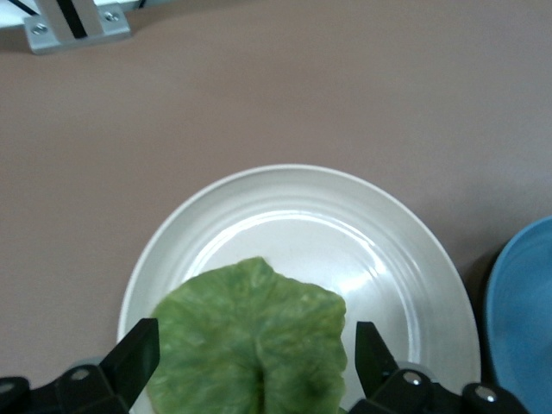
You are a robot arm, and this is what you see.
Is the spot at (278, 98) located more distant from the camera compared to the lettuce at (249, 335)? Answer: Yes
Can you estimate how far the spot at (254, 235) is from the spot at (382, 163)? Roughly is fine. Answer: About 12 cm
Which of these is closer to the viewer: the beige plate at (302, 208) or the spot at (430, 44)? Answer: The beige plate at (302, 208)
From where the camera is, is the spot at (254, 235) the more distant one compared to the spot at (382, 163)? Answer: No
